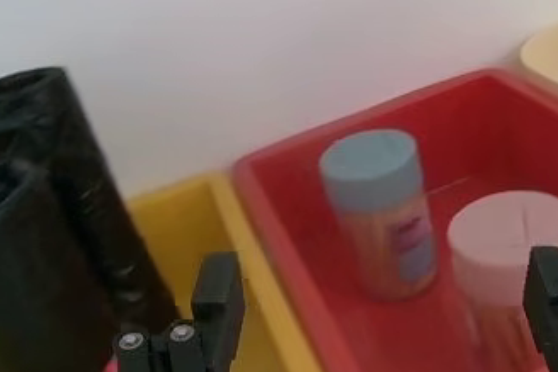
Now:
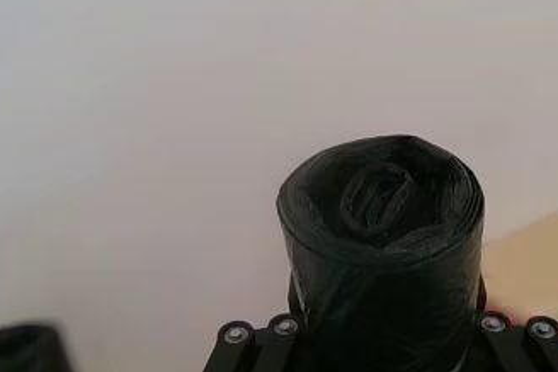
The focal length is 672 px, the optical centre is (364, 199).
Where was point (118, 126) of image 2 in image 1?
out of view
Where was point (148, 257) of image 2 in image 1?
[166, 18]
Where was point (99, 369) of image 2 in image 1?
[127, 129]
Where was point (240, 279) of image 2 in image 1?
[265, 48]
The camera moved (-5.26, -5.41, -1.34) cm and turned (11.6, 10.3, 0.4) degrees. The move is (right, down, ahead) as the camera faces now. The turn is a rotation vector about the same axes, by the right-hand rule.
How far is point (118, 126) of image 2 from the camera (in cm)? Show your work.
In image 1: out of view, so can't triangulate
Estimated depth ≈ 32.5 cm
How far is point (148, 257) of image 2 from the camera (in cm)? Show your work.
In image 1: (166, 18)
Lens distortion: small
Without the rotation = (166, 18) rotated by (-11.6, -10.3, -0.4) degrees = (34, 153)
Disparity in x = 34 - 148 = -114 px
Pixels from centre = 34 - 364 = -330 px
Depth = (focal length * move right - pixels from centre * move ahead) / disparity = (672 * (-5.26) - (-330) * (-1.34)) / (-114) = (-3534.72 - 442.2) / (-114) = -3976.92 / (-114) = 34.9 cm
